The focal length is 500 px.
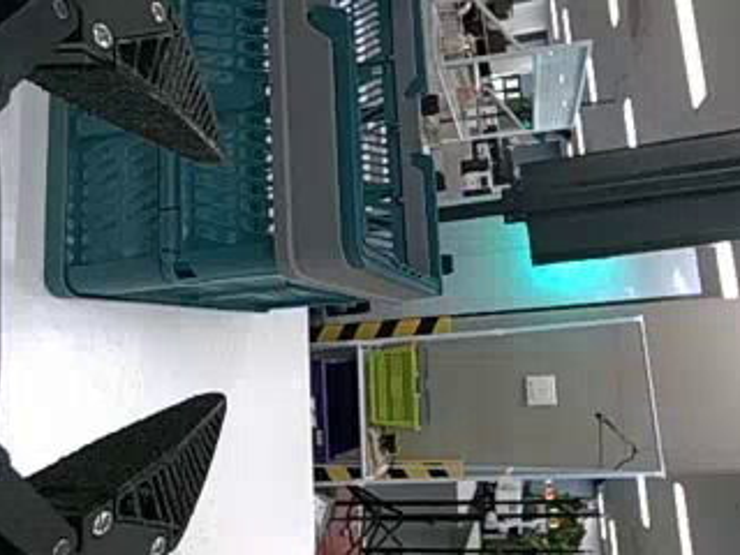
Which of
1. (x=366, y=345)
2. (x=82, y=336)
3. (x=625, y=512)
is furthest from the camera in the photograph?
(x=625, y=512)

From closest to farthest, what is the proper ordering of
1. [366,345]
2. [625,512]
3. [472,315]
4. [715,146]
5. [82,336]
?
[82,336]
[715,146]
[366,345]
[472,315]
[625,512]

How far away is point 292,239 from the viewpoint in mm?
318

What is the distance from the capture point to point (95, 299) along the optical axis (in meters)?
0.40

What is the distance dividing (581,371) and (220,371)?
74.86 inches

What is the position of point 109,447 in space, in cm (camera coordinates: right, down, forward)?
(-7.4, 4.9, 15.1)

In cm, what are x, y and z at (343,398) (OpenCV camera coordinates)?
(-10.6, 50.4, 210.9)

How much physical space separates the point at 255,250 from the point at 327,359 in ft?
5.96

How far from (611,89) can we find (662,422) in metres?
5.61

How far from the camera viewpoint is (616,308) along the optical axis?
2097 mm

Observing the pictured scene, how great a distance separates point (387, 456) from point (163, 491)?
2.09 meters

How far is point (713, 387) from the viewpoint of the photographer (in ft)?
6.28

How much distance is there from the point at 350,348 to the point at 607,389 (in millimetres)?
1105

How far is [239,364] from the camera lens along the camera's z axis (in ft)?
1.94

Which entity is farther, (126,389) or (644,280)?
(644,280)

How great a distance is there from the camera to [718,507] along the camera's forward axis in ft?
9.70

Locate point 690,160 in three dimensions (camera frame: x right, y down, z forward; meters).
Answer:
(0.959, -0.351, 1.410)

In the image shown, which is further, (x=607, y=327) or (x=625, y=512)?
(x=625, y=512)

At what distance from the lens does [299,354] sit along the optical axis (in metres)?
0.72

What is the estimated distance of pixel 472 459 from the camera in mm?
2196

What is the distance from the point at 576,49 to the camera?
169.6cm

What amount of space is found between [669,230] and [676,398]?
0.89m

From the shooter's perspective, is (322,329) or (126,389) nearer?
(126,389)
